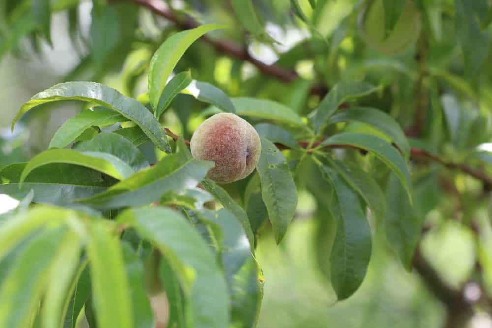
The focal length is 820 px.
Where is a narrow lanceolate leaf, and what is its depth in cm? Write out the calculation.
Pixel: (105, 101)
Endpoints: (38, 93), (165, 134)
Size in the image = sqrt((165 - 38)**2 + (134 - 93)**2) = 133 px
Actual size ~ 8.7 cm
Distance from the camera = focal length * actual size / size in the image = 820 * 8.7 / 133 = 53.6 cm
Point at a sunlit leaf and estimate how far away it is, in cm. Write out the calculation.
Pixel: (277, 188)
Endpoints: (268, 139), (279, 243)
Size in the image = sqrt((279 - 268)**2 + (243 - 139)**2) = 105 px
Actual size ~ 7.0 cm
Distance from the camera = focal length * actual size / size in the image = 820 * 7.0 / 105 = 54.7 cm
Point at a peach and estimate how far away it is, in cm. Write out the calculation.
Pixel: (227, 147)
Endpoints: (205, 120), (249, 174)
Size in the image = sqrt((249 - 205)**2 + (174 - 120)**2) = 70 px
Actual size ~ 4.6 cm
Distance from the camera = focal length * actual size / size in the image = 820 * 4.6 / 70 = 53.9 cm
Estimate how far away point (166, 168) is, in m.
0.47
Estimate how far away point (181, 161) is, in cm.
48.5
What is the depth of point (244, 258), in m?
0.44
